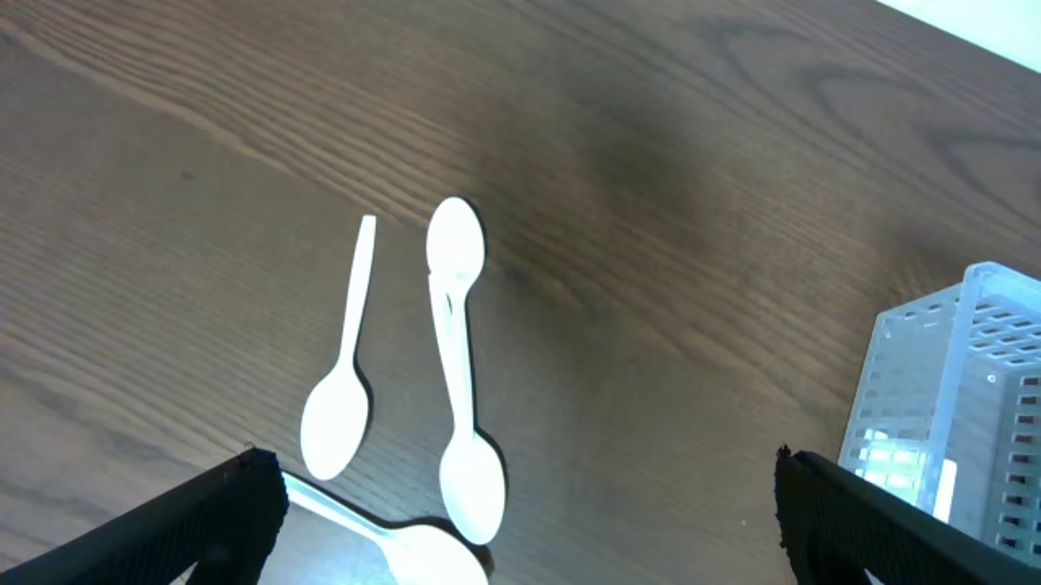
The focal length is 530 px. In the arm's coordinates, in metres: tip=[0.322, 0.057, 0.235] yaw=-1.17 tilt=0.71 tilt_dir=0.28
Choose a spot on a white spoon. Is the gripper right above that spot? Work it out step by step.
White spoon: pixel (472, 463)
Spot straight below the gripper: (480, 443)
Offset right in the picture ≈ -0.005 m
Offset up in the picture ≈ -0.013 m
Picture right, in the arm's axes = (cos(yaw), sin(yaw)) = (cos(-1.17), sin(-1.17)) = (0.390, -0.921)
Picture up, in the arm's axes = (-sin(yaw), cos(yaw)) = (0.921, 0.390)
Move = offset right × picture right + offset up × picture up = -0.005 × (0.390, -0.921) + (-0.013) × (0.921, 0.390) = (-0.014, 0.000) m
New position = tip + move = (0.322, 0.057) + (-0.014, 0.000) = (0.308, 0.057) m
Length of the move = √((-0.014)² + 0.000²) = 0.014 m
Lined up (within 0.02 m)? 0.014 < 0.02, so yes
